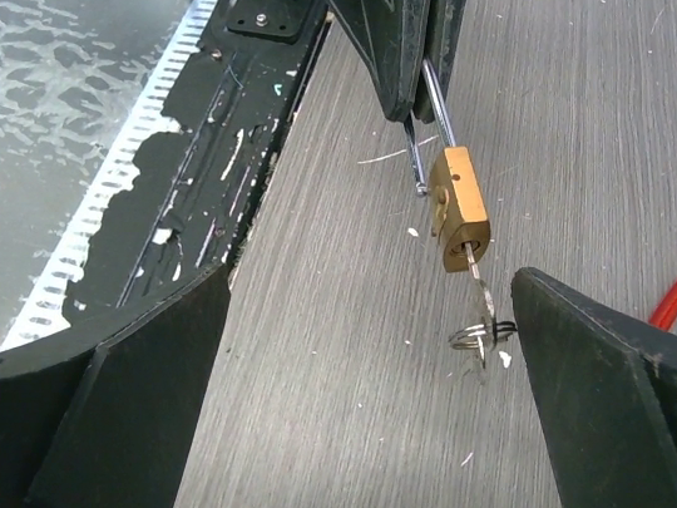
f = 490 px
With respect to the gripper tips, the lateral displacement of the small brass padlock at <460, 210> is 2.5 centimeters to the right.
